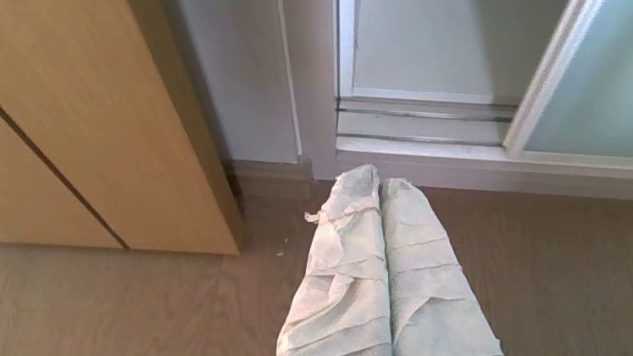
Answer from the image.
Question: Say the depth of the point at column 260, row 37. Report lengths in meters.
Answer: 0.537 m

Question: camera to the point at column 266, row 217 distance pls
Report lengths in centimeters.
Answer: 77.9 cm

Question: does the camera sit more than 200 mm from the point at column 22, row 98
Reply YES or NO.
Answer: YES

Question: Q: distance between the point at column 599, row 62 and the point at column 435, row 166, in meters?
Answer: 0.252 m

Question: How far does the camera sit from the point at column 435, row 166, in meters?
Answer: 0.769 m

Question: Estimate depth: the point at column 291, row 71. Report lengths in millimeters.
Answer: 591 mm

